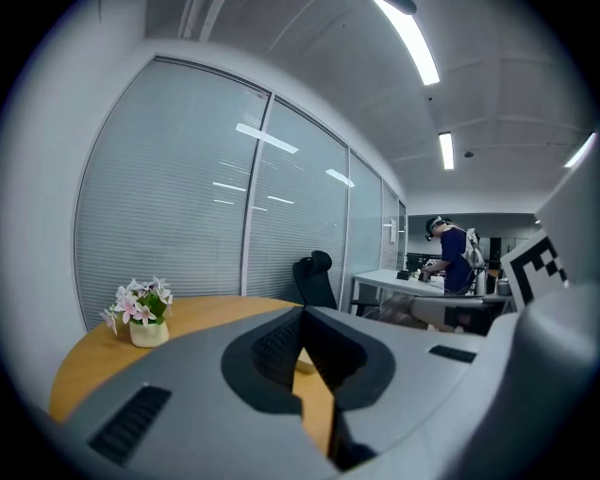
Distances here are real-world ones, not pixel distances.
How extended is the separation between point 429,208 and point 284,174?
4.105m

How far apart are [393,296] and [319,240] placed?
281.1cm

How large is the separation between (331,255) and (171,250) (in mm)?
1288

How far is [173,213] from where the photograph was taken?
2.037ft

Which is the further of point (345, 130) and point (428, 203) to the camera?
point (428, 203)

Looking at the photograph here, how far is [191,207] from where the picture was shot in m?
0.684

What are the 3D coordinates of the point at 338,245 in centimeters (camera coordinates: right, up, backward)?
(40.0, -5.9, -146.0)

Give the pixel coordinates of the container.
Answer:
(305, 364)

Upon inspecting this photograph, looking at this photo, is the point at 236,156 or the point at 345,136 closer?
the point at 236,156

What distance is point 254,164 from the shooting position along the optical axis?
2.903ft

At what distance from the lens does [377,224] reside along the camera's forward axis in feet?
6.785

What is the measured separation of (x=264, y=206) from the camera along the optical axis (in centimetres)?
96.1

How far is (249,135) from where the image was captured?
844mm

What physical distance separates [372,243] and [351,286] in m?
0.727

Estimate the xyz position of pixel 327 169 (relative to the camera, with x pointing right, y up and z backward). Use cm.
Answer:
(27.7, 71.0, -132.7)

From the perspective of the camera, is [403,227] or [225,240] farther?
[403,227]

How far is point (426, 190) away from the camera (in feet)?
9.967

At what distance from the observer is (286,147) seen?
1.030 metres
